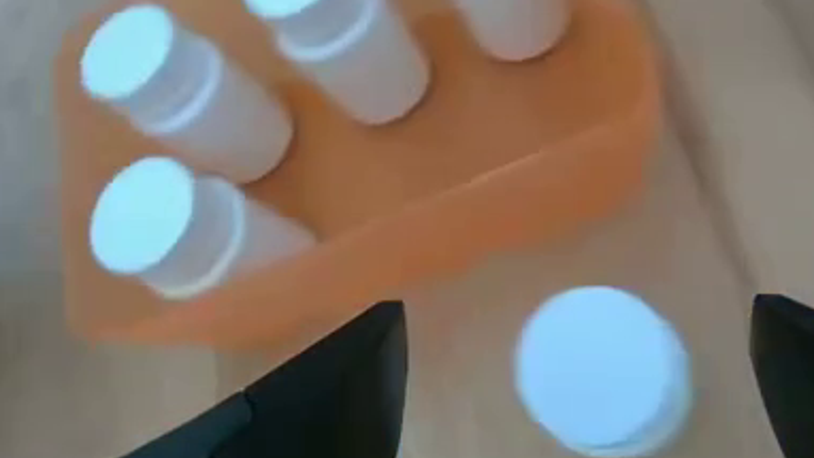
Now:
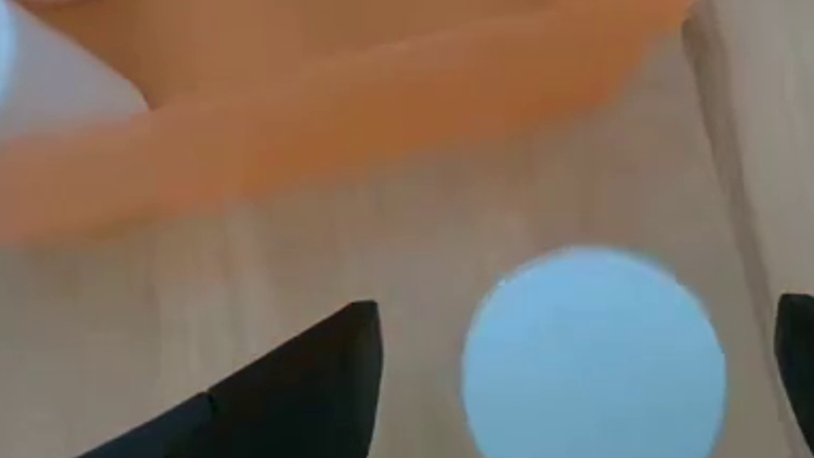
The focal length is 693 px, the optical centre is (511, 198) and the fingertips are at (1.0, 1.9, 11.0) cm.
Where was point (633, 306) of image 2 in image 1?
[608, 319]
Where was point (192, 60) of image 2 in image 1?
[342, 207]
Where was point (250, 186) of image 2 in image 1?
[388, 286]
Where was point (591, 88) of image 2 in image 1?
[609, 189]
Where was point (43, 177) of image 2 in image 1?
[265, 294]
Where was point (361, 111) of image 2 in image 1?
[450, 226]
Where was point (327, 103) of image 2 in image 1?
[427, 223]
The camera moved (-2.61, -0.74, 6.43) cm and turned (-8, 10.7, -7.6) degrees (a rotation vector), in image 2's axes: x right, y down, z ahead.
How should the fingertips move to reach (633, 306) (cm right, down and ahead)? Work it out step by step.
Match in image 1: (608, 319)
Lens distortion: small
Corrected for the turn = (608, 319) rotated by (8, -10.7, 7.6) degrees = (468, 224)
Disparity in x = 468 − 633 = -165 px
Pixels from centre = 468 − 511 = -43 px
Depth = (focal length × move right − pixels from centre × move ahead) / disparity = (693 × (-2.61) − (-43) × 6.43) / (-165) = (-1808.73 − (-276.49)) / (-165) = -1532.24 / (-165) = 9.3 cm
Right of the camera = (x − centre x) × depth / focal length = (633 − 511) × 9.3 / 693 = 1.6 cm
Down from the camera = (y − centre y) × depth / focal length = (306 − 198) × 9.3 / 693 = 1.4 cm
From the fingertips = (right, down, depth) − fingertips = (1.6, 1.4, 9.3) − (1.0, 1.9, 11.0) = (0.6, -0.5, -1.7) cm
Between the fingers? maybe
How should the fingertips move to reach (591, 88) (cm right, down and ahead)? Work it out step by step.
Match in image 1: (609, 189)
Lens distortion: small
Corrected for the turn = (609, 189) rotated by (8, -10.7, 7.6) degrees = (486, 96)
Disparity in x = 486 − 591 = -105 px
Pixels from centre = 486 − 511 = -25 px
Depth = (focal length × move right − pixels from centre × move ahead) / disparity = (693 × (-2.61) − (-25) × 6.43) / (-105) = (-1808.73 − (-160.75)) / (-105) = -1647.98 / (-105) = 15.7 cm
Right of the camera = (x − centre x) × depth / focal length = (591 − 511) × 15.7 / 693 = 1.8 cm
Down from the camera = (y − centre y) × depth / focal length = (88 − 198) × 15.7 / 693 = -2.5 cm
From the fingertips = (right, down, depth) − fingertips = (1.8, -2.5, 15.7) − (1.0, 1.9, 11.0) = (0.8, -4.4, 4.7) cm
Between the fingers? no
